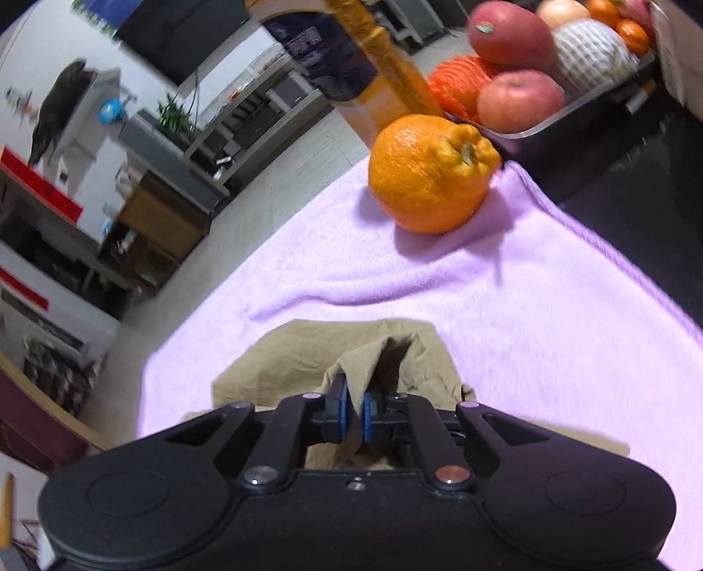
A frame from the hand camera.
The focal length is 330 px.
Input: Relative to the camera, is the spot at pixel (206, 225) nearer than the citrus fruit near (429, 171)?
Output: no
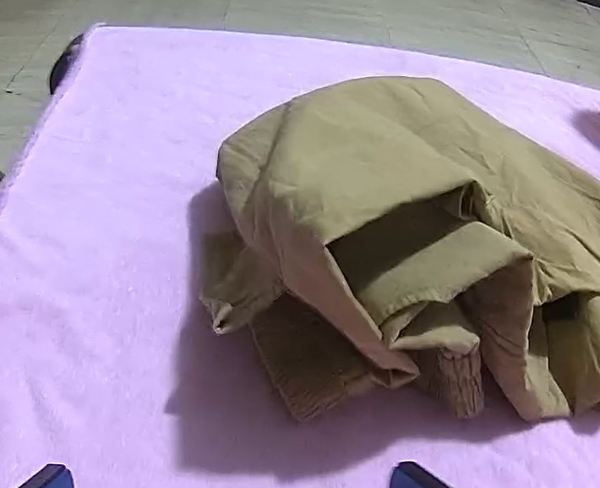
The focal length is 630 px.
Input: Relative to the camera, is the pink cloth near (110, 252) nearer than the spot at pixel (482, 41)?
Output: yes
